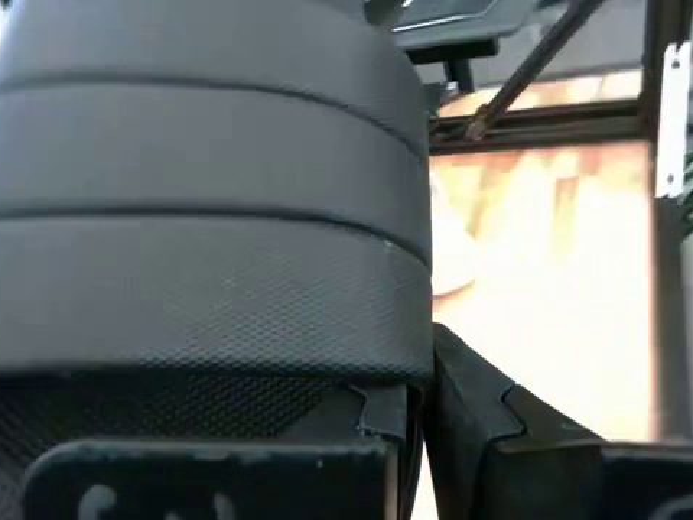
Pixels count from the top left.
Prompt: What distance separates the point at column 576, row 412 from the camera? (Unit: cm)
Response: around 35.8 cm

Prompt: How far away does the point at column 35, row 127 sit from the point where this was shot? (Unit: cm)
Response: around 8.0 cm

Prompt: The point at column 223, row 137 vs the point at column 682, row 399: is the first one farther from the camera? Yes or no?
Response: no

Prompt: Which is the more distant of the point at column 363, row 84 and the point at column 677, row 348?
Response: the point at column 677, row 348

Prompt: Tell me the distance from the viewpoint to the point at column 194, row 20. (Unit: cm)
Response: around 8.9 cm

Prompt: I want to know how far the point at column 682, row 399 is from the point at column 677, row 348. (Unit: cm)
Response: around 4.5 cm

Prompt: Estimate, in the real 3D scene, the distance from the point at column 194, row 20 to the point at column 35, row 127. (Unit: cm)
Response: around 3.4 cm

